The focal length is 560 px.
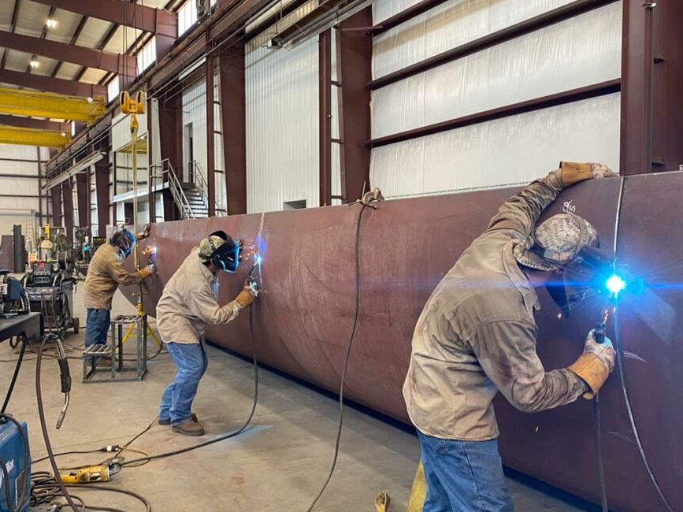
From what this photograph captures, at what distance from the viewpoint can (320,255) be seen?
4.23m

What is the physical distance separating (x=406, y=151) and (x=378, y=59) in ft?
5.55

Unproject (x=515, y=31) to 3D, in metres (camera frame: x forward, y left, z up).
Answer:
(6.62, -2.07, 2.67)

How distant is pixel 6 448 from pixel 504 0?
6.80 meters

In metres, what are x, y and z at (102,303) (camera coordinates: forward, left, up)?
(6.71, 2.85, -0.57)

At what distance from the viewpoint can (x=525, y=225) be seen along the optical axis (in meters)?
2.41

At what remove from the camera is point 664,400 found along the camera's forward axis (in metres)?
2.15

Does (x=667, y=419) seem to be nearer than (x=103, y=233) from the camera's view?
Yes

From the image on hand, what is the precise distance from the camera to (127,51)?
738 inches

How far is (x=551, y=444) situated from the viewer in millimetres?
2646

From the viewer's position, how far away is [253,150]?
12280 millimetres

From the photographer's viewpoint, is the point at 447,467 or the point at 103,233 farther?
the point at 103,233

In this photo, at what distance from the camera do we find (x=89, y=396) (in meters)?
5.59

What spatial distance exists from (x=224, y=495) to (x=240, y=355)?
3991mm

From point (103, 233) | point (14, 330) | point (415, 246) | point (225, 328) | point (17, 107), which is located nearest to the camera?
point (14, 330)

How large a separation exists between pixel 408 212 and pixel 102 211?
23.6 meters

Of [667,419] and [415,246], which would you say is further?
[415,246]

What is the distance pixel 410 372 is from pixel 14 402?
4.66 metres

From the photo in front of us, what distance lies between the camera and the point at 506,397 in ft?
6.48

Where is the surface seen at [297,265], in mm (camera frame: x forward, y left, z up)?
(4490, 354, -80)

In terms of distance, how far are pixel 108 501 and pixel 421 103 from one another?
6.59 meters

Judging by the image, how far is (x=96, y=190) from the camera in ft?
79.5

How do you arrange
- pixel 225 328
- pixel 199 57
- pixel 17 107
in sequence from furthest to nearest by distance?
pixel 17 107
pixel 199 57
pixel 225 328
